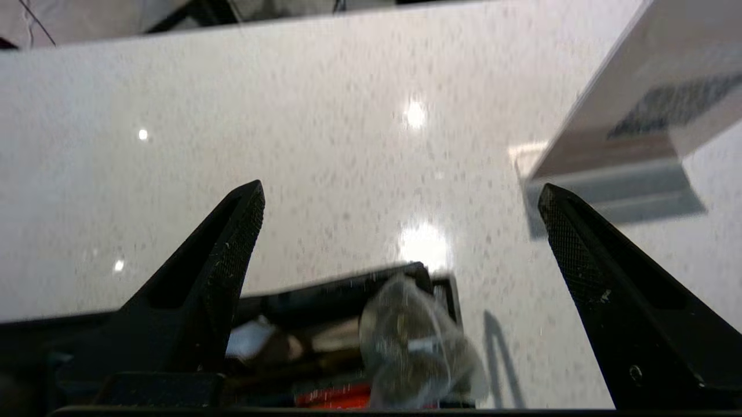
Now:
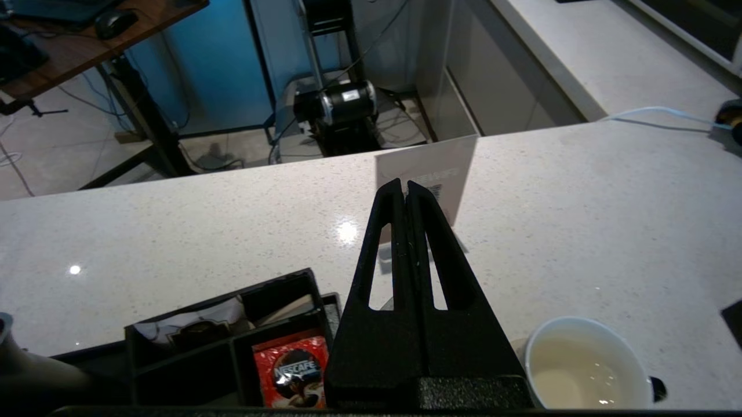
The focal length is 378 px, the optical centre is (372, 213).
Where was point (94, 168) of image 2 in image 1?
[139, 22]
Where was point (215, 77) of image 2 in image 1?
out of view
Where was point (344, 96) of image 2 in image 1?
out of view
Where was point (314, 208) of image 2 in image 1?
[410, 100]
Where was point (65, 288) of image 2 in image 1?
[28, 205]
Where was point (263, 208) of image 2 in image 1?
[322, 94]
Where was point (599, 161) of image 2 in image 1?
out of view
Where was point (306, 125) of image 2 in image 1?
out of view
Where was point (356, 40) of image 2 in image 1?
out of view
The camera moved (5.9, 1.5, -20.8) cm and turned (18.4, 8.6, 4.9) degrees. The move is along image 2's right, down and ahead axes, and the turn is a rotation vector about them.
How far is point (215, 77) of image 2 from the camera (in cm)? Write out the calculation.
In image 1: out of view, so can't triangulate
Estimated depth ≈ 165.7 cm
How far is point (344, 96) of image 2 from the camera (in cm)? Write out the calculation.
In image 1: out of view, so can't triangulate
Estimated depth ≈ 127.1 cm
